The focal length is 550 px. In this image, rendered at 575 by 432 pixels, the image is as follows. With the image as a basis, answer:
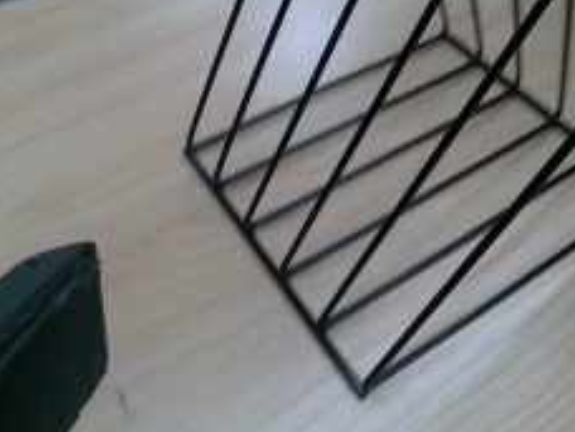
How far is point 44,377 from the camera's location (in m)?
0.07

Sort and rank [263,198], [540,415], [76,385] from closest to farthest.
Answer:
[76,385], [540,415], [263,198]

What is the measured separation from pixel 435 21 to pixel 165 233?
233 millimetres

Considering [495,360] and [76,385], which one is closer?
[76,385]

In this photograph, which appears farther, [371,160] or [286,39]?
[286,39]

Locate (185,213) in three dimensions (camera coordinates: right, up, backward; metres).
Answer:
(-0.052, 0.001, -0.278)

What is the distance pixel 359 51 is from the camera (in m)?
0.35

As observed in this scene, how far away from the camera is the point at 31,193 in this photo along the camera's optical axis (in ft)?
0.94

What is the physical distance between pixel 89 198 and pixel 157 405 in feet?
0.39

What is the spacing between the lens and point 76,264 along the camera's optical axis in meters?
0.08

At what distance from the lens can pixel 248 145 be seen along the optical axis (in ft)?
1.00

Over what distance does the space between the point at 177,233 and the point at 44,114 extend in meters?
0.12

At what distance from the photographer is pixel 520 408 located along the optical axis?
22.1cm

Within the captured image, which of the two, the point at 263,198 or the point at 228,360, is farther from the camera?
the point at 263,198

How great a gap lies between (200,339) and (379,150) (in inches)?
5.57

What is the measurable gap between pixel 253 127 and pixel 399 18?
5.49 inches

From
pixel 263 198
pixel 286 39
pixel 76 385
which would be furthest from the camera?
pixel 286 39

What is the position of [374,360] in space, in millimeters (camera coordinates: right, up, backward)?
(37, -62, -233)

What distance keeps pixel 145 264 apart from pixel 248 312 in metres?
0.06

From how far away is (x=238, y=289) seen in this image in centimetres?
25.3

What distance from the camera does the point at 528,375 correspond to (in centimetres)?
22.9

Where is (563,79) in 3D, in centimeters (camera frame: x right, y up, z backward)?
(16.4, 8.1, -32.7)

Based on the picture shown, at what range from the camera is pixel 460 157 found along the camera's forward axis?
0.982 feet
